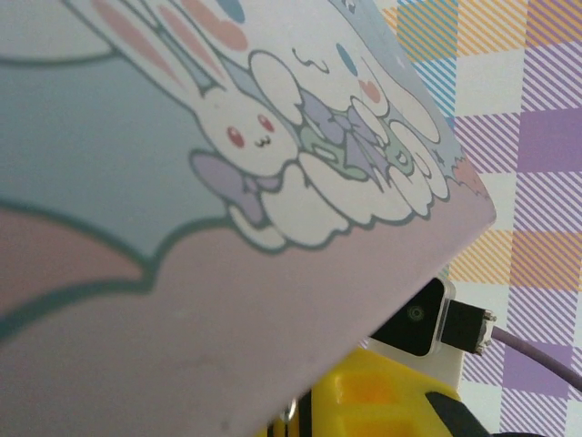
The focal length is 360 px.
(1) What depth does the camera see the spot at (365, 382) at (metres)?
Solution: 0.068
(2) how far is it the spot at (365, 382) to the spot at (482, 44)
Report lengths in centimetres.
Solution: 60.9
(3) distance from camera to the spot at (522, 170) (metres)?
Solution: 0.529
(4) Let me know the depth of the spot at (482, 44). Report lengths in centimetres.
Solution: 52.5
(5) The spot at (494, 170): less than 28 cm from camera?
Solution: nope
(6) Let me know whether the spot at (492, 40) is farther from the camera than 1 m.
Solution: nope
